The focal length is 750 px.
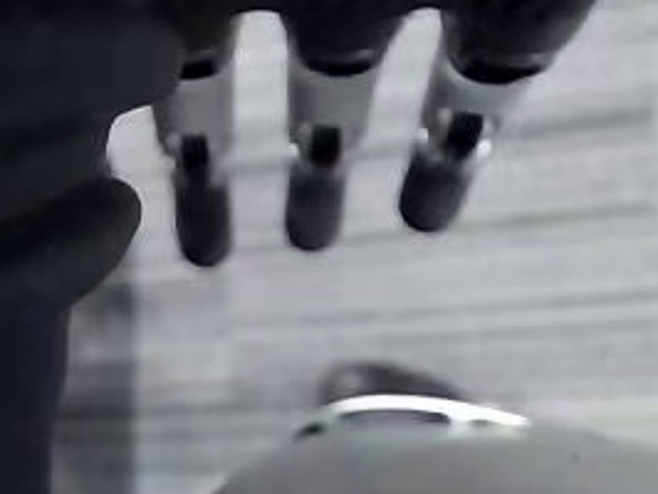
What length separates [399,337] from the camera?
58.9 cm

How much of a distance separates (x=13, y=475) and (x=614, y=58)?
2.009 feet

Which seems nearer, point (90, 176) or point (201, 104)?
point (90, 176)

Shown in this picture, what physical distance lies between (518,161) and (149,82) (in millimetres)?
563

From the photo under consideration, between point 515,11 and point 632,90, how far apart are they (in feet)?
1.781

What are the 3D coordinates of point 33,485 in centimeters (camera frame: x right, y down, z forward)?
(-3.0, 2.4, 7.2)

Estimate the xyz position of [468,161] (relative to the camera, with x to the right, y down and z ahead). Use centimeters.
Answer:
(2.9, -1.7, 16.3)

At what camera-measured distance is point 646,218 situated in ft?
1.903

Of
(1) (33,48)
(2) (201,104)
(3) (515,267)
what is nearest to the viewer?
(1) (33,48)

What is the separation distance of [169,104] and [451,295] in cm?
48.4

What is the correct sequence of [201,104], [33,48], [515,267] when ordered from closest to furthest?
[33,48] → [201,104] → [515,267]

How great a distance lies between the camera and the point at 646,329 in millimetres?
564

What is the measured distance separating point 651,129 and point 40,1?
0.603 meters

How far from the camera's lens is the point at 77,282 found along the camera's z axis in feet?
0.216

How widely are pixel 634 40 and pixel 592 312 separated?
0.207 m

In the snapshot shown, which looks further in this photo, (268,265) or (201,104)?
(268,265)

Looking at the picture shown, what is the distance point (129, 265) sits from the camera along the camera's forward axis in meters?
0.640

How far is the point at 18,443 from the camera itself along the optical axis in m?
0.067

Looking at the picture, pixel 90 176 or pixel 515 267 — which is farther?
pixel 515 267

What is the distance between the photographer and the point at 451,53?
0.396 feet

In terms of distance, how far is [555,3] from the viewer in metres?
0.102

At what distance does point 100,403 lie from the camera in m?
0.620

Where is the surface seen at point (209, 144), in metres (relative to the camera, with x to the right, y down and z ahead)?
(-0.023, -0.019, 0.143)
